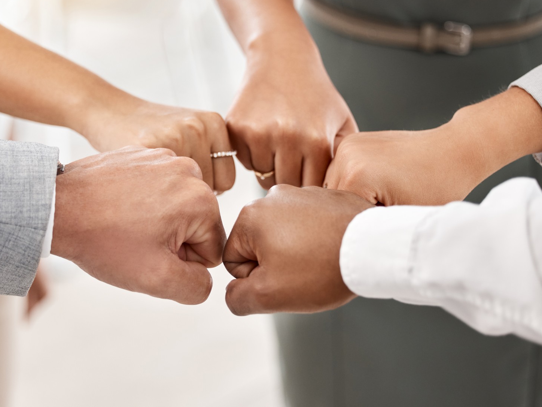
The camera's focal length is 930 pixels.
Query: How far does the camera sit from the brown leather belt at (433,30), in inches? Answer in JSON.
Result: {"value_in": 36.6}
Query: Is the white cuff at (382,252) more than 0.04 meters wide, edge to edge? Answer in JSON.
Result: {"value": true}
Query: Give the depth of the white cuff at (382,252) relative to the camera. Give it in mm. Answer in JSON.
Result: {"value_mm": 659}
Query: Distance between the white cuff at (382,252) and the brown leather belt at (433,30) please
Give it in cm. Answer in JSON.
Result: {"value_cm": 34.3}
